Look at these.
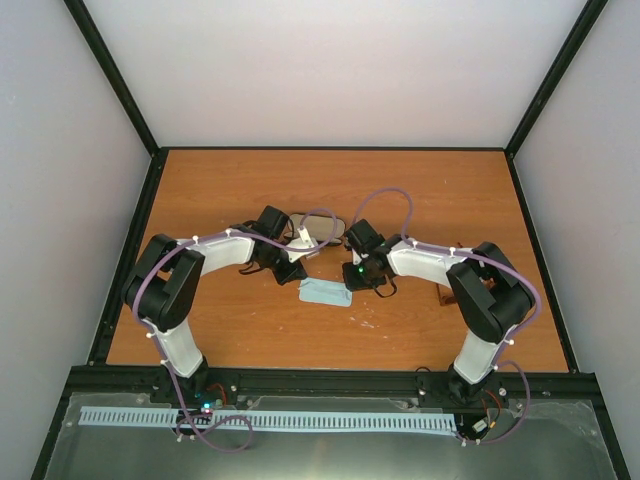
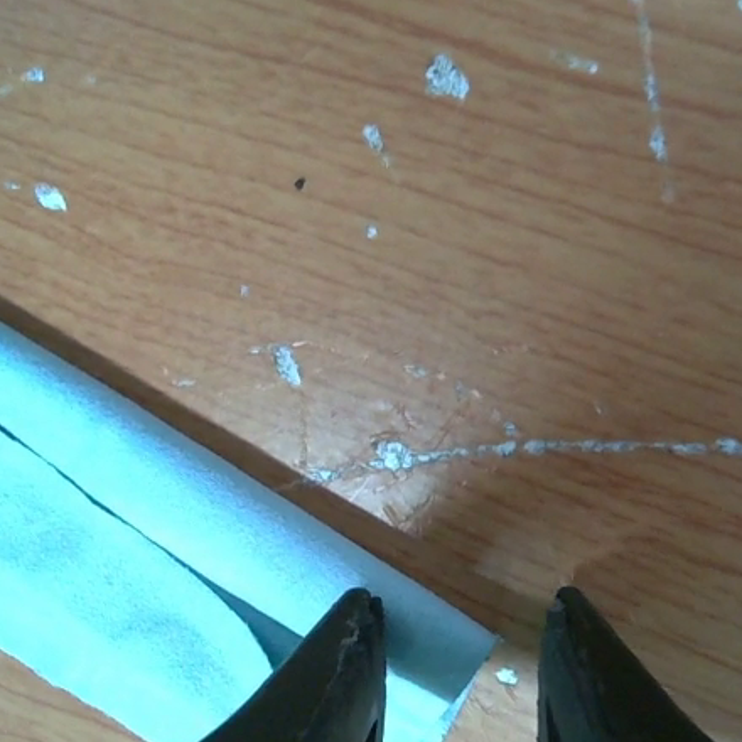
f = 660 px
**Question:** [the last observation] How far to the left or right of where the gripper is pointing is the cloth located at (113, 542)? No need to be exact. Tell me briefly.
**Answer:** For the cloth located at (113, 542): 6 cm left.

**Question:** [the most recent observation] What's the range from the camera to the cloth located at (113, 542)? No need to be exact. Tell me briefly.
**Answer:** Depth: 11 cm.

